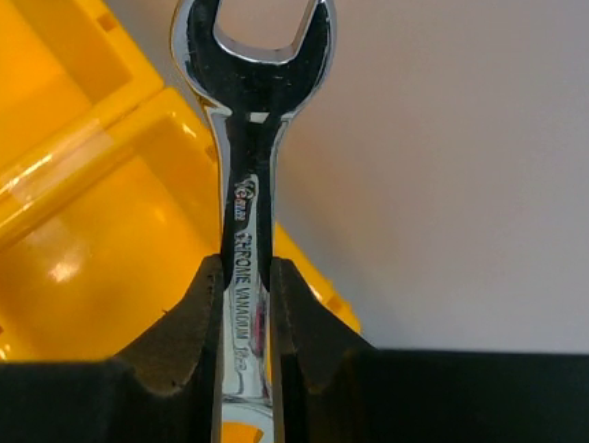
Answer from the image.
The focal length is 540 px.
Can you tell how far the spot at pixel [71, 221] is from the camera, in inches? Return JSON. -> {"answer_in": 10.8}
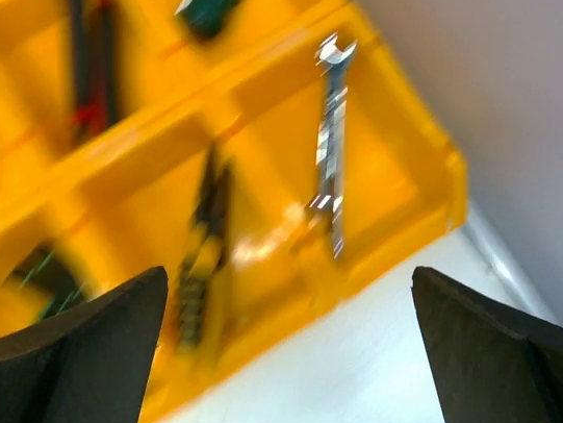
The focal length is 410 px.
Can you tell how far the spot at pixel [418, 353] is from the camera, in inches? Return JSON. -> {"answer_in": 13.1}
